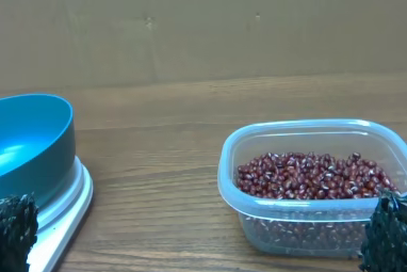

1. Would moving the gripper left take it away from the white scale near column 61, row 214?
No
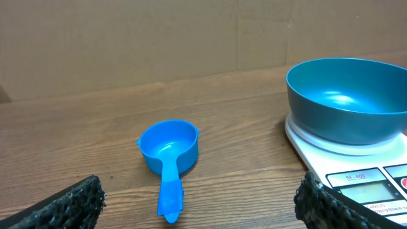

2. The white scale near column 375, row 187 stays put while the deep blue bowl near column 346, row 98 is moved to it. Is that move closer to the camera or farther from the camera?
closer
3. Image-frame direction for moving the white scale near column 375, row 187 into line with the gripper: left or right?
left
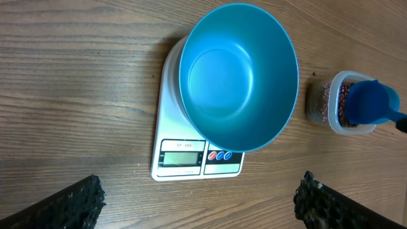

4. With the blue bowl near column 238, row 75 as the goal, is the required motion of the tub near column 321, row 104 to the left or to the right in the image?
left
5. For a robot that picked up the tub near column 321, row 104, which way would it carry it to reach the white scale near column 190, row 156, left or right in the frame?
left
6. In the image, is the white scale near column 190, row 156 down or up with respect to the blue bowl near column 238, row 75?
down
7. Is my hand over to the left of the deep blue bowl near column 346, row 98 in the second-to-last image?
Yes
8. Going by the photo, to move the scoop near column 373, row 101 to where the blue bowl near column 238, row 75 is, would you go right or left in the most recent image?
left
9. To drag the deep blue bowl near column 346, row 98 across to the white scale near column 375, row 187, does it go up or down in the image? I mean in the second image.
down
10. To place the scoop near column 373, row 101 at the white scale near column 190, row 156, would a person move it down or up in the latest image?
down
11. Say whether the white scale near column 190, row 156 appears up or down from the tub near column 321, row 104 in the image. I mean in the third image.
down
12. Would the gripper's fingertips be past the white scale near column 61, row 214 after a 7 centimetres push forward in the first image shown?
No
